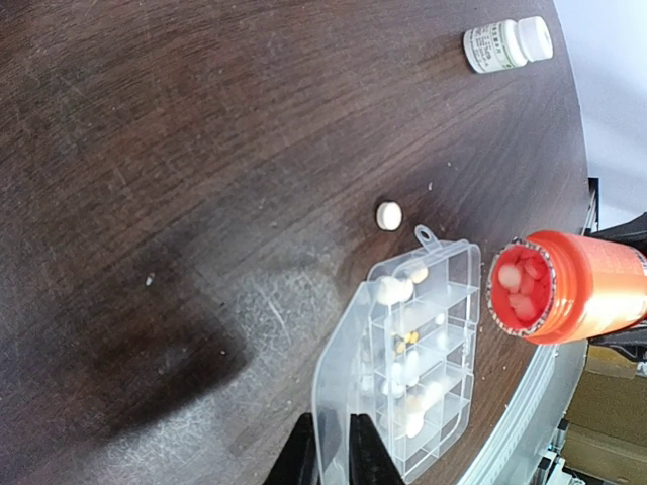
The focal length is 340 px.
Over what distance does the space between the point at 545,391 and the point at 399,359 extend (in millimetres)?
428

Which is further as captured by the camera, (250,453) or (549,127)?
(549,127)

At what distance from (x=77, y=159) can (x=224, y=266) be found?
54 mm

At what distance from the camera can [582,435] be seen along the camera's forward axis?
1868mm

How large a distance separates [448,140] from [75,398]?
0.194 metres

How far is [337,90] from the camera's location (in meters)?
0.118

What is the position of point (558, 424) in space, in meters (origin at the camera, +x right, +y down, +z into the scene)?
(0.557, 0.424, 0.639)

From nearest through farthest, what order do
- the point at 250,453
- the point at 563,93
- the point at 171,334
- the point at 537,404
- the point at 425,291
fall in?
the point at 171,334
the point at 250,453
the point at 425,291
the point at 563,93
the point at 537,404

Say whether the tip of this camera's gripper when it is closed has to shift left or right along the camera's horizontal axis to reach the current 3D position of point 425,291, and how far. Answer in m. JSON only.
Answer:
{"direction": "right", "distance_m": 0.041}

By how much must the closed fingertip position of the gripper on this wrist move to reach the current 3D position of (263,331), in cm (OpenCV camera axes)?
(-2.5, -2.6, 1.9)

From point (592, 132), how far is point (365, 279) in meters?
0.567

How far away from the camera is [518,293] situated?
0.402 ft

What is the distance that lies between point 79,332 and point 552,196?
1.274 ft

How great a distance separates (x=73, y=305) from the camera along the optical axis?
72 millimetres

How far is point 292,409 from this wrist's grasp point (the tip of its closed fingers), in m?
0.036

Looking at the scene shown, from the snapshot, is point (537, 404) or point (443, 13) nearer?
point (443, 13)

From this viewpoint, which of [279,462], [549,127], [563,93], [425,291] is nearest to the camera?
[279,462]

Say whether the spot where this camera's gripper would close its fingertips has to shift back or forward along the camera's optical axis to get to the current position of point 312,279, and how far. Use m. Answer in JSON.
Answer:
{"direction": "forward", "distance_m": 0.029}

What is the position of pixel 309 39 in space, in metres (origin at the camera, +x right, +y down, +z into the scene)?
(-0.008, -0.078, 0.107)

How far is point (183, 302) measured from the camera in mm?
93

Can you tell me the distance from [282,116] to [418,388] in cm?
14.2

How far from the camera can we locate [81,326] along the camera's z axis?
74 mm

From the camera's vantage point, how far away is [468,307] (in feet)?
0.568

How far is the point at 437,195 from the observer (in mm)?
165

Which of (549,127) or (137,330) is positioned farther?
(549,127)

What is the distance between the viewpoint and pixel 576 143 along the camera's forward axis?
1.262ft

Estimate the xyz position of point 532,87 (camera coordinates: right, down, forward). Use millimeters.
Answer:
(184, -152, 251)
